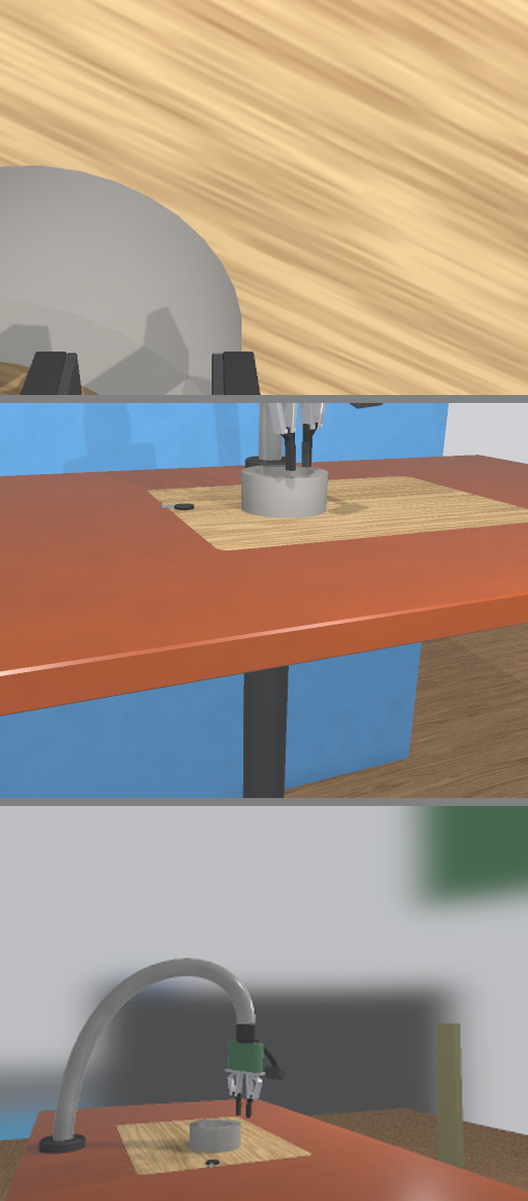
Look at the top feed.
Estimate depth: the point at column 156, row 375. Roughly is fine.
13 cm
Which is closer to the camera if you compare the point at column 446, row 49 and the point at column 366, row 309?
the point at column 446, row 49
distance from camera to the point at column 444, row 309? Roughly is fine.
19 cm
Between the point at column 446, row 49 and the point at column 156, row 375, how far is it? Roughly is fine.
9 cm
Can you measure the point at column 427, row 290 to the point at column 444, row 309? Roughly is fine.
1 cm
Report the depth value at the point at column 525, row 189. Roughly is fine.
17 cm
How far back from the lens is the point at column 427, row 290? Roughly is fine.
18 cm
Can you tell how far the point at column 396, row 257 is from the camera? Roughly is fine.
18 cm
